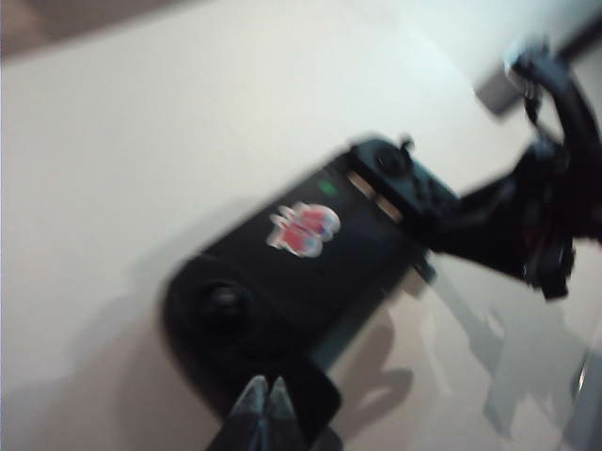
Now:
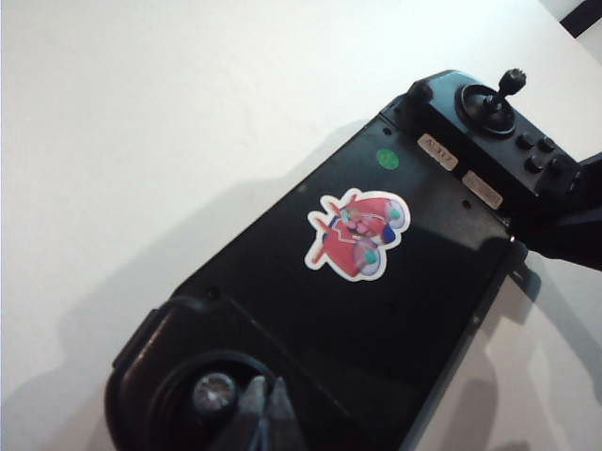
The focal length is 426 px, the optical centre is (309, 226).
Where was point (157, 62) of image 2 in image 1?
[184, 121]
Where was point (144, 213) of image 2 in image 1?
[174, 213]
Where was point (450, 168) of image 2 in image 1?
[368, 195]
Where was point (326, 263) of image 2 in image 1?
[284, 245]
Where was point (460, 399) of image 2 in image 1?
[368, 339]
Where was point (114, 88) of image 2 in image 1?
[158, 138]
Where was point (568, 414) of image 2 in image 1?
[447, 358]
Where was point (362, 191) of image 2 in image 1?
[307, 204]
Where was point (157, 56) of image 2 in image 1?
[184, 118]
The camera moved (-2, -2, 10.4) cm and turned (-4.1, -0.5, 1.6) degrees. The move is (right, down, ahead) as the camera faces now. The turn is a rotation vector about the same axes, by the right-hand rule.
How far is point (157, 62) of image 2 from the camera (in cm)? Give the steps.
Same point in image 1: (184, 121)
Lens distortion: small
With the camera's turn undone = (184, 121) rotated by (4.1, 0.5, -1.6) degrees = (182, 92)
Shift in y = 92 - 62 = 30 px
Pixels from centre = 92 - 226 = -134 px
Depth = (focal length · move down - pixels from centre · move ahead) / shift = (426 · (-2) - (-134) · 10.4) / 30 = (-852 - (-1393.6)) / 30 = 541.6 / 30 = 18.1 cm
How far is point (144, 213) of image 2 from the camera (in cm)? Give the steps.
Same point in image 1: (174, 213)
Lens distortion: small
With the camera's turn undone = (174, 213) rotated by (4.1, 0.5, -1.6) degrees = (177, 186)
Shift in x = 177 - 144 = 33 px
Pixels from centre = 177 - 309 = -132 px
Depth = (focal length · move right - pixels from centre · move ahead) / shift = (426 · (-2) - (-132) · 10.4) / 33 = (-852 - (-1372.8)) / 33 = 520.8 / 33 = 15.8 cm
